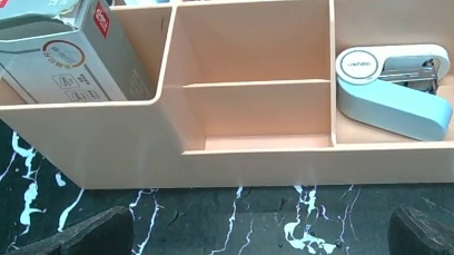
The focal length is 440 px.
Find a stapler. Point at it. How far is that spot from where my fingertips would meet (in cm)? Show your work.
Where the fingertips would meet: pixel (259, 215), depth: about 14.9 cm
Stapler: pixel (387, 84), depth: about 23.4 cm
Ahead = object depth - fingertip depth = 23.4 - 14.9 = 8.5 cm
Right of the fingertips: about 6.4 cm
Down from the fingertips: about -6.0 cm
Straight-line distance = sqrt(ahead^2 + right^2 + down^2) = sqrt(8.5^2 + 6.4^2 + (-6.0)^2) = 12.2 cm
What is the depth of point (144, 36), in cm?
23.5
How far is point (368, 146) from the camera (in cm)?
22.9
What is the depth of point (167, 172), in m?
0.253
